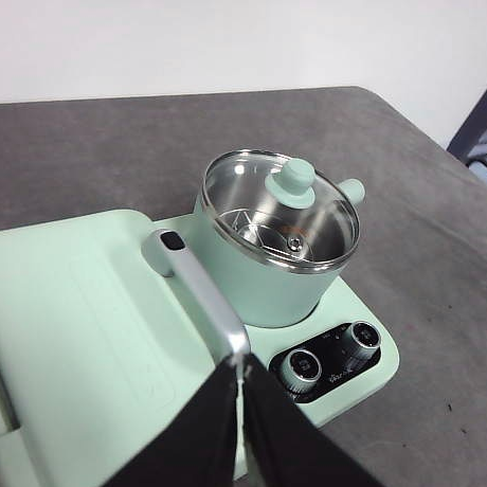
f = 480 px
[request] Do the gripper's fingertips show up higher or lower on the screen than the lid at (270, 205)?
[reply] Lower
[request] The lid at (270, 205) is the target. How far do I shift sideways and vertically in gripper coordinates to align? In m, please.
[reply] Right: 0.027m and down: 0.042m
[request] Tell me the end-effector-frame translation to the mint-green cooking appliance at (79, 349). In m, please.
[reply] Left: 0.117m, down: 0.116m and forward: 0.198m
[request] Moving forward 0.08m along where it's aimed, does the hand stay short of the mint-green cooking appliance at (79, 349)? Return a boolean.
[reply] True
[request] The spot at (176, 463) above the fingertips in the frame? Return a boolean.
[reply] False
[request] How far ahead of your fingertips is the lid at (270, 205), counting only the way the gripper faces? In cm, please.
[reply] 32.8cm
